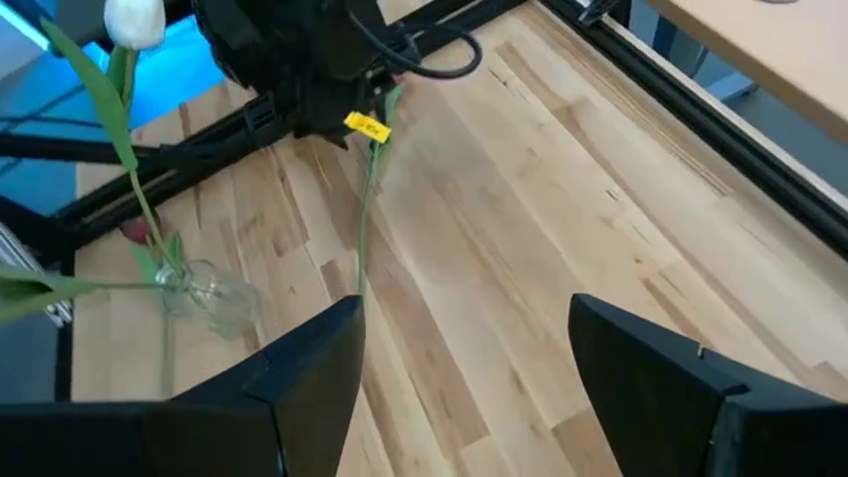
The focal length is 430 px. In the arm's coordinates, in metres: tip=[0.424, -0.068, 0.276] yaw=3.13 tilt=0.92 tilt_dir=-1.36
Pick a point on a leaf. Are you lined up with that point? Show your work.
Leaf: pixel (110, 107)
Spot straight below the gripper: (539, 431)
Gap right in the image ≈ -0.260 m
Gap up in the image ≈ 0.189 m
Image right, in the arm's axes = (cos(yaw), sin(yaw)) = (cos(3.13), sin(3.13)) = (-1.000, 0.012)
Image up, in the arm's axes = (-sin(yaw), cos(yaw)) = (-0.012, -1.000)
Move = gap right * image right + gap up * image up = -0.260 * (-1.000, 0.012) + 0.189 * (-0.012, -1.000) = (0.258, -0.192) m
Target = tip + move = (0.424, -0.068) + (0.258, -0.192) = (0.682, -0.260) m
Distance to move = sqrt(0.258^2 + (-0.192)^2) = 0.322 m
Lined up (within 0.02 m)? 0.322 >= 0.02, so no
